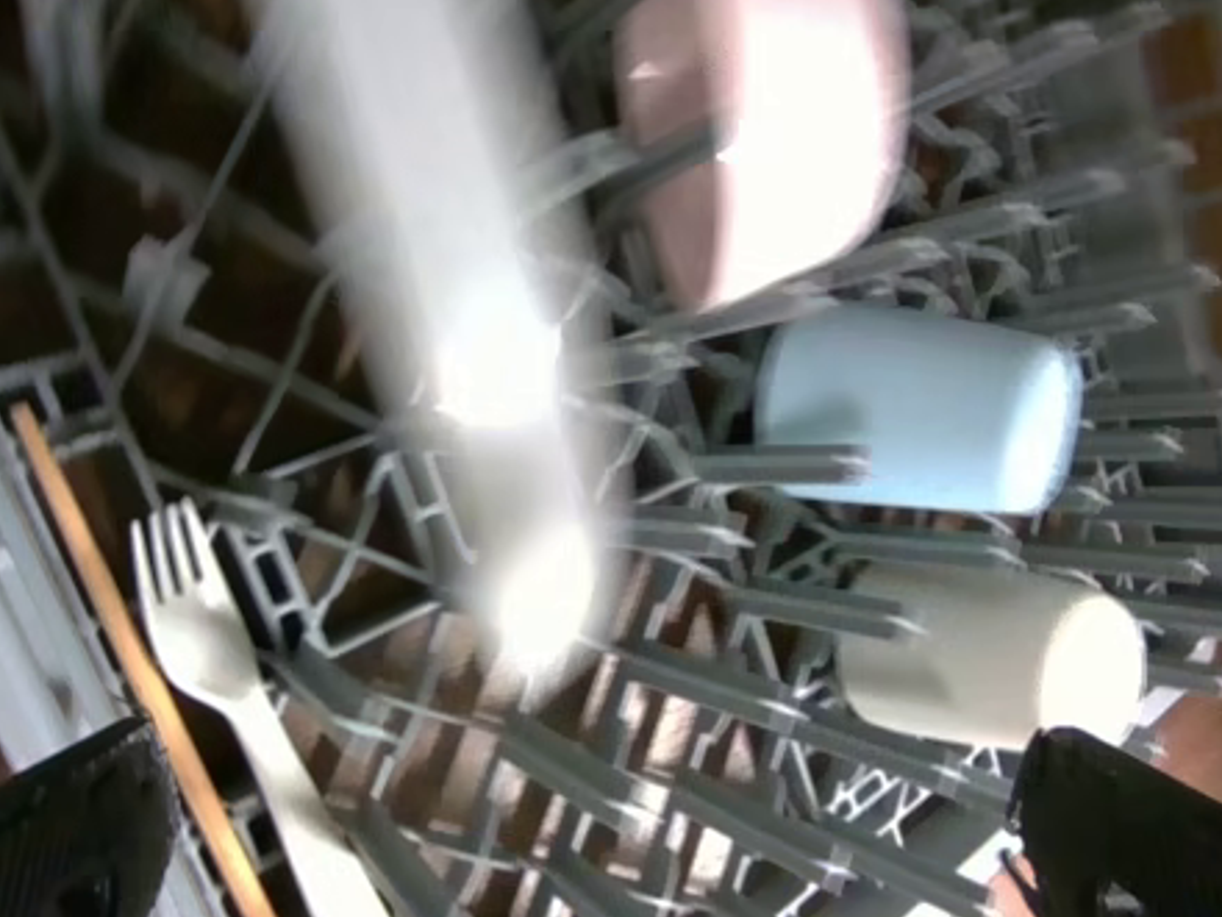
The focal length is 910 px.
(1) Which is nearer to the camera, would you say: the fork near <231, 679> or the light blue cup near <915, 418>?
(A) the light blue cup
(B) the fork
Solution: B
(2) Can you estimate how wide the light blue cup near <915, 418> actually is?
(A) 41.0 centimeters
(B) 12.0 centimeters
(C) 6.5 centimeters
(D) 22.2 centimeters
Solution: C
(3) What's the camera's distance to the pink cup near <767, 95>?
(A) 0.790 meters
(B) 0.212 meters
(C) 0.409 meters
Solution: B
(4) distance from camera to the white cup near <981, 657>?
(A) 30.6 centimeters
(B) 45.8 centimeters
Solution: A
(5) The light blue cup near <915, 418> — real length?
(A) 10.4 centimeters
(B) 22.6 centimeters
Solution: A
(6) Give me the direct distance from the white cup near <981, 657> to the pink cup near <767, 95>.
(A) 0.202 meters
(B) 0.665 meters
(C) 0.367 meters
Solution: A
